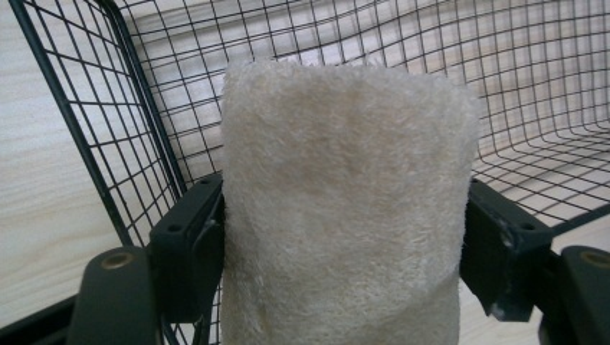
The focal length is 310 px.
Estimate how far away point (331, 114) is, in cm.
6.3
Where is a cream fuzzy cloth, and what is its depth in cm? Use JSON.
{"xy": [350, 138], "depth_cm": 6.4}
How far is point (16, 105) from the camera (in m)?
0.15
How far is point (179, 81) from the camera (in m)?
0.16
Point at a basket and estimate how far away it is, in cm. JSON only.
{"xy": [134, 55], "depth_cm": 15.3}
